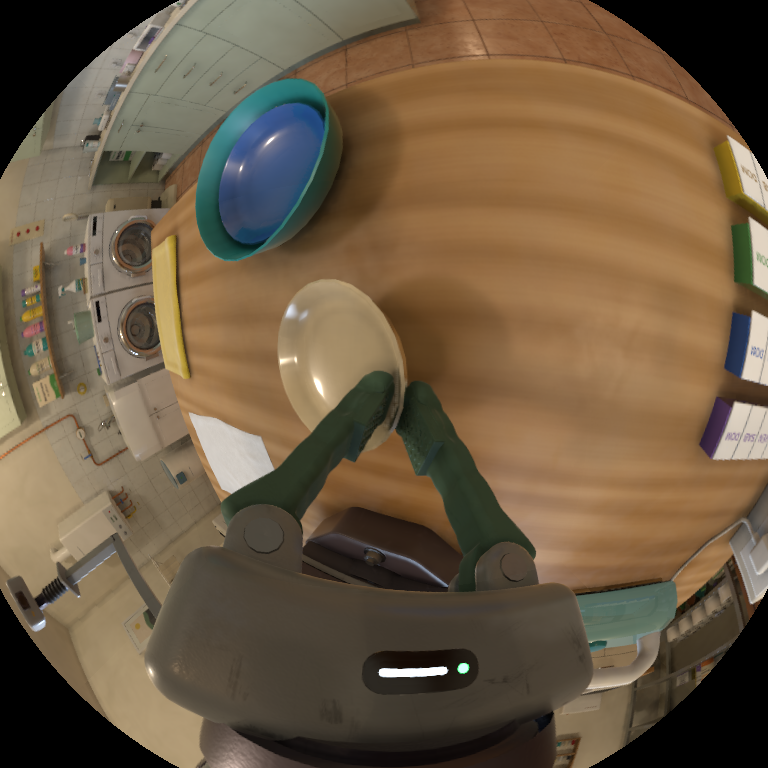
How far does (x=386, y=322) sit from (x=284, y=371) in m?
0.093

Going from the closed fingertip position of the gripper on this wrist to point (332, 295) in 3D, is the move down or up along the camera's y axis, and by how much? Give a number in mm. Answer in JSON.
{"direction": "up", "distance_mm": 57}

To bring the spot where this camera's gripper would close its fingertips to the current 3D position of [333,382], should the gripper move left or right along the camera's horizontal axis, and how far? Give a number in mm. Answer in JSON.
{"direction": "left", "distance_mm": 37}

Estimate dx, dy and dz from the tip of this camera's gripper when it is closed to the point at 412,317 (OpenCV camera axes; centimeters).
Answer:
(1.5, -5.6, 4.8)

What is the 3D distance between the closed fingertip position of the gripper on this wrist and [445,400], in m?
0.073

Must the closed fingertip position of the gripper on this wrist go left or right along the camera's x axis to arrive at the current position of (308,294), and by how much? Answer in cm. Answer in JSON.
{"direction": "left", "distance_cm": 4.9}

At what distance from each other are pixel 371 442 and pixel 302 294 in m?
0.092

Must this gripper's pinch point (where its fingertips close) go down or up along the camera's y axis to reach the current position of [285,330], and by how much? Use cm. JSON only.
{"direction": "up", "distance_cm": 4.3}

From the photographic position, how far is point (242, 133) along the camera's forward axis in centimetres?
14.6

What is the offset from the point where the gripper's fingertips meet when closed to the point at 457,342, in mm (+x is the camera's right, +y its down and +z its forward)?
(46, -37, 40)

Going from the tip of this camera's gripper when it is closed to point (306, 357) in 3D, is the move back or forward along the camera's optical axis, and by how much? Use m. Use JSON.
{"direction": "forward", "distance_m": 0.037}

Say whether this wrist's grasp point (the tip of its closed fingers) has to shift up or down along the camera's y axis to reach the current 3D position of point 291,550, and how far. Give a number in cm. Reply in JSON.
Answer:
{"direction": "down", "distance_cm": 2.8}

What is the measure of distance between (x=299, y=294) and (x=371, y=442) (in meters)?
0.093

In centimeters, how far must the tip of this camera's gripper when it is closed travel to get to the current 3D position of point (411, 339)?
6.9

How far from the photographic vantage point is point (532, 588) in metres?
0.039

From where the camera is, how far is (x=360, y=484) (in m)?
0.271

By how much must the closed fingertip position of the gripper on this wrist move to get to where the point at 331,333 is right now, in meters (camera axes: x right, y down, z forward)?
(-0.037, -0.038, 0.019)

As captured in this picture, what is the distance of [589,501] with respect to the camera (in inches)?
6.58

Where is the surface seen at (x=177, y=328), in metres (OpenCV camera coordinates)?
(-0.335, -0.090, 0.327)

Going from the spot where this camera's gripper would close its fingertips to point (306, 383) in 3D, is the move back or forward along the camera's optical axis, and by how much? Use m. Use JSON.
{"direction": "forward", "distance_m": 0.040}
